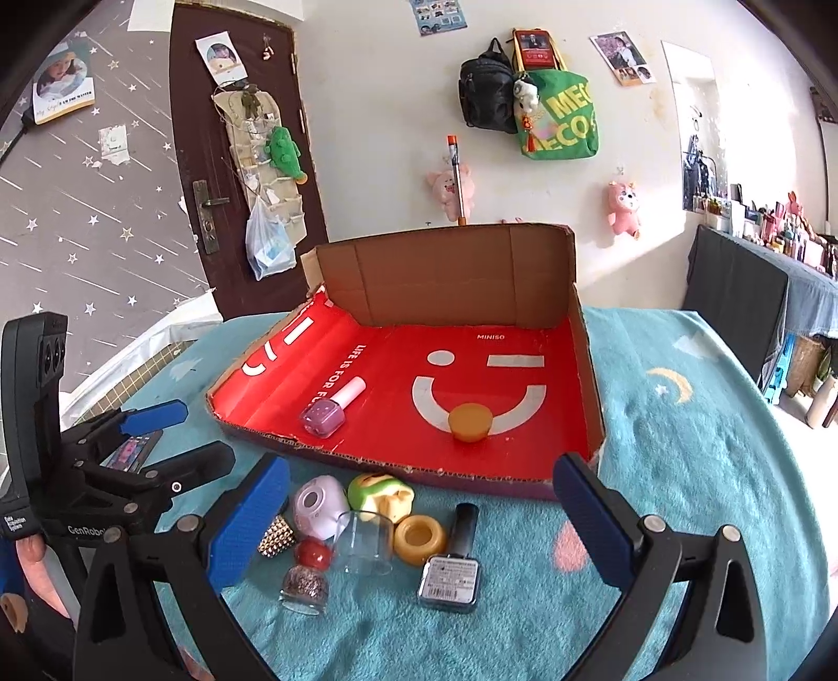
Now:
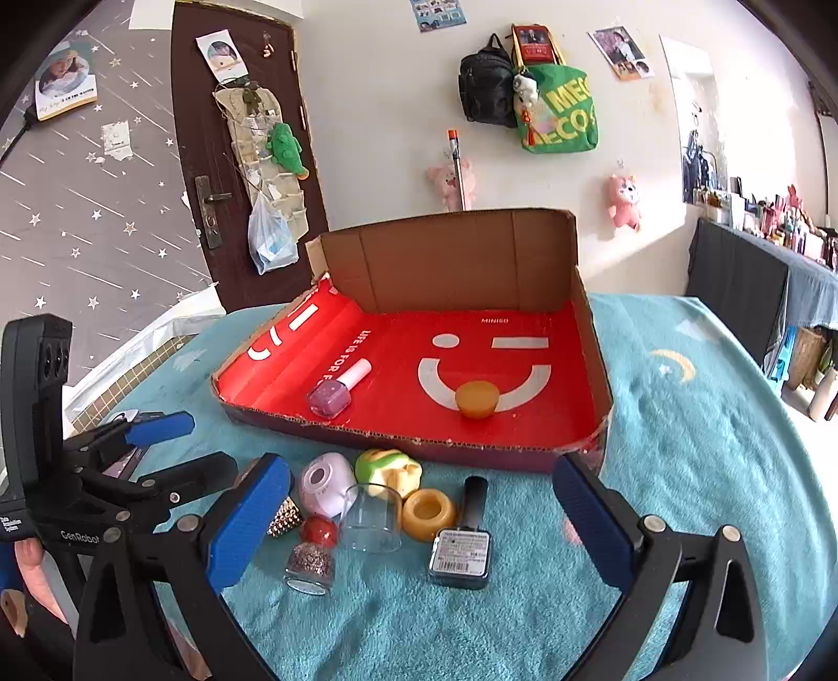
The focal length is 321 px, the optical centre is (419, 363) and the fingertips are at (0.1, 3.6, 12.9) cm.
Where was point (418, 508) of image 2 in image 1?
[409, 534]
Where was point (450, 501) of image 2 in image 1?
[441, 527]
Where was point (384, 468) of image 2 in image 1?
[376, 495]
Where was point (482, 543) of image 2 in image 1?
[471, 571]
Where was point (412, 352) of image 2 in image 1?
[407, 370]
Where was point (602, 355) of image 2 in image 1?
[596, 379]
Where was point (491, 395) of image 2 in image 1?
[484, 420]
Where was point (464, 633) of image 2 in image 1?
[452, 654]
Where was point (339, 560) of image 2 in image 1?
[332, 582]
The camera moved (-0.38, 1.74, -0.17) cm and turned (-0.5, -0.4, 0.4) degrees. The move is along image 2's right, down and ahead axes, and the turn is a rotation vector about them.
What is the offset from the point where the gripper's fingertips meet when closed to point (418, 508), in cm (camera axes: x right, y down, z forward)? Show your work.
In image 1: (409, 534)
Lens distortion: too large to triangulate
Depth by eye ≈ 19.6 cm
Right of the camera ≈ -0.1 cm
Down from the camera ≈ 9.5 cm
From the fingertips = (right, down, depth) − fingertips = (-0.1, 9.5, 19.6) − (0.1, 3.6, 12.9) = (-0.2, 5.9, 6.7) cm
If I closed now, would that point be between the fingertips? no
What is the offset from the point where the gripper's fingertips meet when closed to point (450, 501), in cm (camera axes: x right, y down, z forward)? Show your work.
In image 1: (441, 527)
Lens distortion: too large to triangulate
Depth by eye ≈ 19.6 cm
Right of the camera ≈ 2.0 cm
Down from the camera ≈ 9.0 cm
From the fingertips = (right, down, depth) − fingertips = (2.0, 9.0, 19.6) − (0.1, 3.6, 12.9) = (1.9, 5.4, 6.7) cm
If I closed now, would that point be between the fingertips? no
